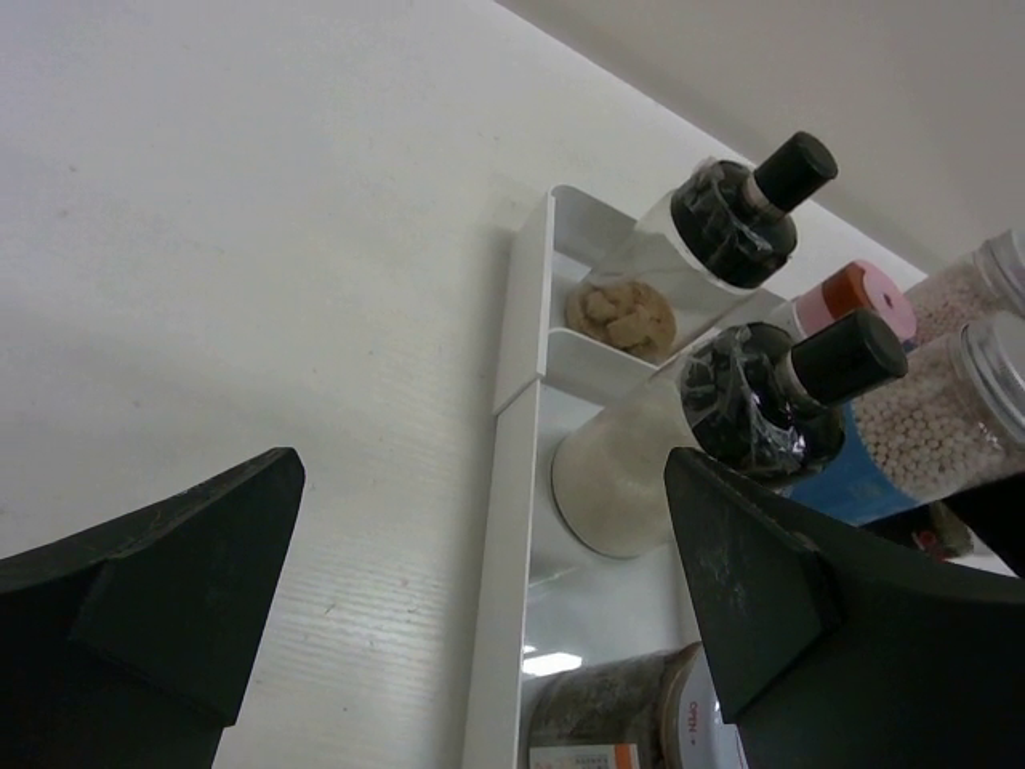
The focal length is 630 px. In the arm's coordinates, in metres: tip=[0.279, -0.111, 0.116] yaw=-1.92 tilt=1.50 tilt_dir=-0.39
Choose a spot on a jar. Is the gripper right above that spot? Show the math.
Jar: at (984, 284)
Going straight down, the gripper lands at: (346, 584)
Error right in the picture ≈ 0.257 m
Error up in the picture ≈ 0.147 m
Picture right, in the arm's axes = (cos(yaw), sin(yaw)) = (cos(-1.92), sin(-1.92)) = (-0.342, -0.940)
Picture up, in the arm's axes = (-sin(yaw), cos(yaw)) = (0.940, -0.342)
Move = error right * picture right + error up * picture up = 0.257 * (-0.342, -0.940) + 0.147 * (0.940, -0.342) = (0.050, -0.292) m
Goal = tip + move = (0.279, -0.111) + (0.050, -0.292) = (0.329, -0.403) m
Distance to move = sqrt(0.050^2 + (-0.292)^2) = 0.296 m
Lined up (within 0.02 m)? 0.296 >= 0.02, so no
